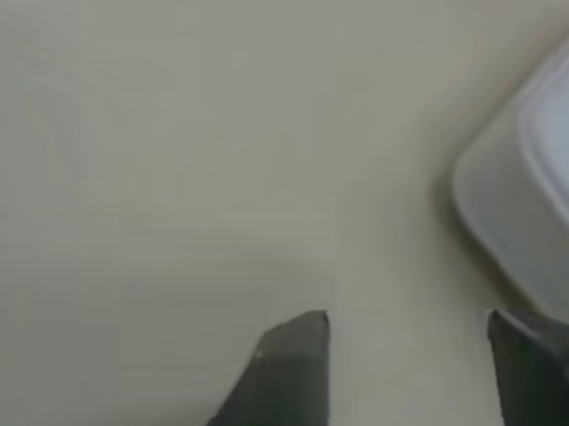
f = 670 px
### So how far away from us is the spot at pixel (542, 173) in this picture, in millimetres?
The estimated depth of the spot at pixel (542, 173) from the camera is 152 mm.

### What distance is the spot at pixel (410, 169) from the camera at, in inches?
In camera coordinates, the spot at pixel (410, 169) has a depth of 6.8 in.

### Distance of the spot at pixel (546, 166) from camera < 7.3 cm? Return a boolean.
false

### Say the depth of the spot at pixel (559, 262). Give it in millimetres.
In this image, the depth of the spot at pixel (559, 262) is roughly 154 mm.

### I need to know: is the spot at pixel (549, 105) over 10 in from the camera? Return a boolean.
false

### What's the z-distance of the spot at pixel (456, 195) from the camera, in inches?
The spot at pixel (456, 195) has a depth from the camera of 6.4 in.

